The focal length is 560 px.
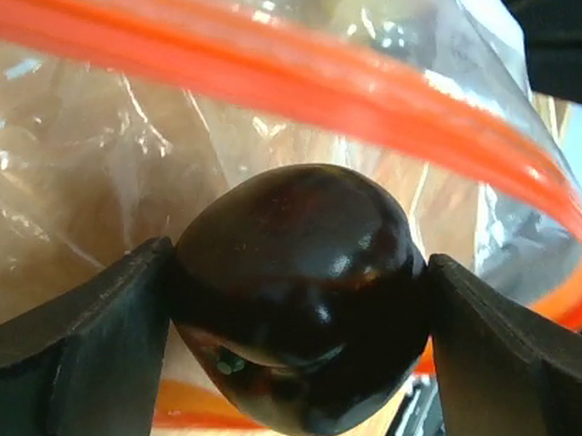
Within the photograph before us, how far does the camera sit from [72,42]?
126 millimetres

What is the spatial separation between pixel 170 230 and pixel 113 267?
0.123ft

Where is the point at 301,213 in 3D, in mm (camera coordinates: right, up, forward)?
(2, 1, 116)

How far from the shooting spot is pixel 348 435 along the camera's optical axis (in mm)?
246

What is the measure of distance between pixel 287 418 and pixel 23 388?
0.06 metres

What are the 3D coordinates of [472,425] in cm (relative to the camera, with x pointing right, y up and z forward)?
(3.3, -3.8, 10.2)

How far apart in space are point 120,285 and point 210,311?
0.060 feet

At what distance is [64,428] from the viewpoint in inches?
3.08

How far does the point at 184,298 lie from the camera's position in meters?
0.12

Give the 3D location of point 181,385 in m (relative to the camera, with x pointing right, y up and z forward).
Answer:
(-0.031, -0.048, 0.163)

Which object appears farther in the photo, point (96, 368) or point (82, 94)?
point (82, 94)

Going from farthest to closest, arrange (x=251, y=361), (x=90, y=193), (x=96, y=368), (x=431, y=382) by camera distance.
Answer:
(x=431, y=382) → (x=90, y=193) → (x=251, y=361) → (x=96, y=368)

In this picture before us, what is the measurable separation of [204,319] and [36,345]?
40mm

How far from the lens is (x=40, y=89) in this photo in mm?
125

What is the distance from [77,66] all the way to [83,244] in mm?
43

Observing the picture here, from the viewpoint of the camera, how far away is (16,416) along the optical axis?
0.07 meters

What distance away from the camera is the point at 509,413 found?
0.08 metres

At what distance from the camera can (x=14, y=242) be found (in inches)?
4.77

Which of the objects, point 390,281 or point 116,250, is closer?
point 390,281

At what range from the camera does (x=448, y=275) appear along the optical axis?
122mm

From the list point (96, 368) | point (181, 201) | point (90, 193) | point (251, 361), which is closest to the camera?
point (96, 368)

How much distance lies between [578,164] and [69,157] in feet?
2.37
